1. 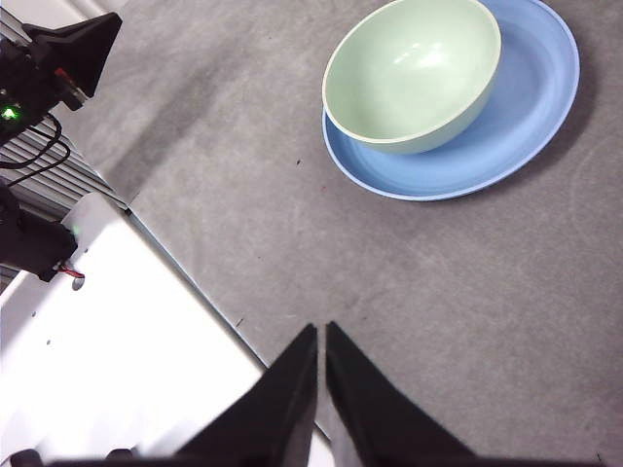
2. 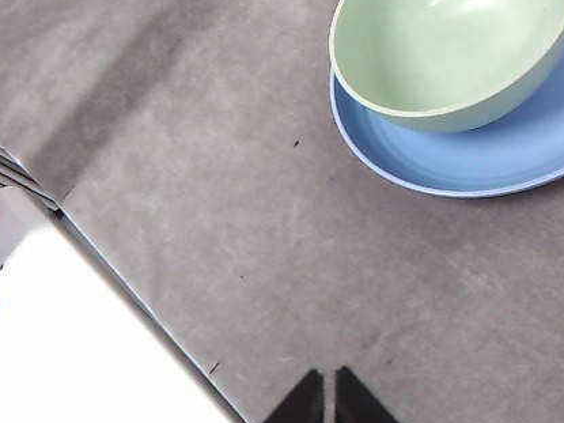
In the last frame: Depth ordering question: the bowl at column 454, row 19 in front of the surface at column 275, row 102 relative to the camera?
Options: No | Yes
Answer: Yes
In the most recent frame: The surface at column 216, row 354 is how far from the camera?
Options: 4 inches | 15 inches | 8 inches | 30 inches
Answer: 15 inches
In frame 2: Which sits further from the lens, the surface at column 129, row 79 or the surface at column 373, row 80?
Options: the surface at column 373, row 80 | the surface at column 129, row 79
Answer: the surface at column 129, row 79
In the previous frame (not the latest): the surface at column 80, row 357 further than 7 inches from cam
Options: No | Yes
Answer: Yes
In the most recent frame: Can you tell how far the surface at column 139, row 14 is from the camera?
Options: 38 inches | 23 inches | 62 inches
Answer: 23 inches
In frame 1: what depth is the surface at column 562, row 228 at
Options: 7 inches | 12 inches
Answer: 12 inches
